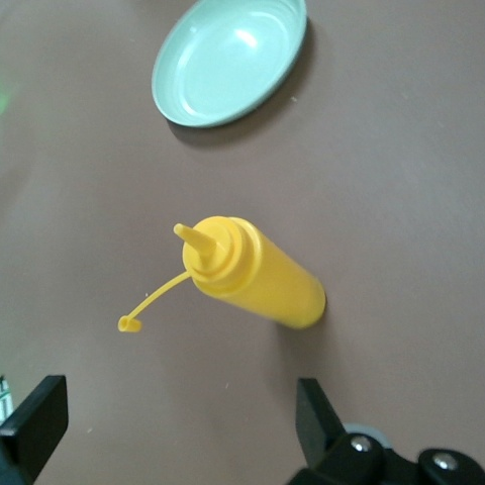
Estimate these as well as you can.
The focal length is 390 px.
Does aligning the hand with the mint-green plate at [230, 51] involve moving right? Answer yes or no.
Yes
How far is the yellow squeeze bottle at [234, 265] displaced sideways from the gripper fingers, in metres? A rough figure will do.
The lateral offset of the yellow squeeze bottle at [234, 265] from the gripper fingertips is 0.02 m to the right.
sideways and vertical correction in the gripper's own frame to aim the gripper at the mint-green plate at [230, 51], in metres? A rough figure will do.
To line the gripper up with the mint-green plate at [230, 51] in its own frame, it should move 0.04 m to the right and 0.25 m up.
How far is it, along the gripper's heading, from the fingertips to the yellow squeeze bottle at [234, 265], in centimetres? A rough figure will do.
The forward distance from the fingertips along the gripper's pointing direction to the yellow squeeze bottle at [234, 265] is 4 cm.
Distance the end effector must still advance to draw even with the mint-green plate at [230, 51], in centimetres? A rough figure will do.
The forward offset of the mint-green plate at [230, 51] from the gripper's fingertips along the gripper's axis is 33 cm.
